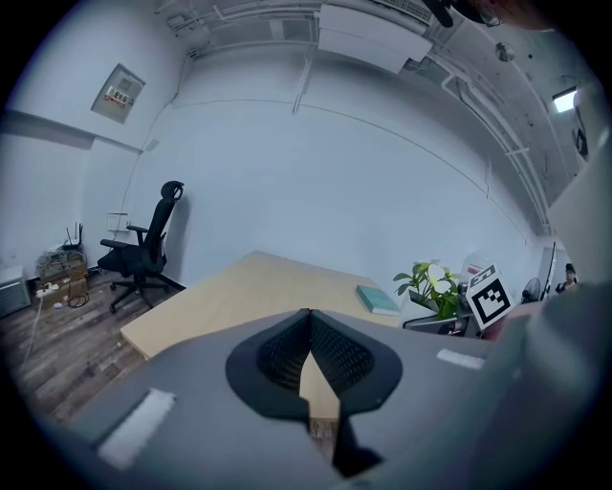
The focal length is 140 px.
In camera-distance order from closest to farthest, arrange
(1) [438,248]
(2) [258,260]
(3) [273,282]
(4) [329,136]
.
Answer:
(3) [273,282] → (2) [258,260] → (4) [329,136] → (1) [438,248]

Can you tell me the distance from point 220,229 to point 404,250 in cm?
162.9

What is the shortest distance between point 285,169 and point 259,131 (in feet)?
1.451

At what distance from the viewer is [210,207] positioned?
44.01 inches

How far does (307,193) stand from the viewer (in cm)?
109.4

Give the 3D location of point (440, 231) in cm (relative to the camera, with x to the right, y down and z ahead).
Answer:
(129.4, -10.9, 111.5)

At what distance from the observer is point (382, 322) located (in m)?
0.524

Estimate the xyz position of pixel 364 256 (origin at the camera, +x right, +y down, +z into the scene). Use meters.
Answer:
(0.475, 0.121, 1.149)

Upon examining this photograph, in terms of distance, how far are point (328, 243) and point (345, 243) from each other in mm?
139

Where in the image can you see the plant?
(430, 286)

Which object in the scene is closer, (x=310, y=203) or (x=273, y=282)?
(x=273, y=282)

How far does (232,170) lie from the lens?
1075 mm

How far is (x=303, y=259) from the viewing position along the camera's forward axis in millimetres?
1159

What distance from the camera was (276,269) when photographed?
836 millimetres

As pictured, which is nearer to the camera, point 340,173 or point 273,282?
point 273,282

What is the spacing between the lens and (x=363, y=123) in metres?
1.004

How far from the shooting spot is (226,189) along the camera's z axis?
1097 mm

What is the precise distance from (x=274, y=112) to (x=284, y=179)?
0.658 metres
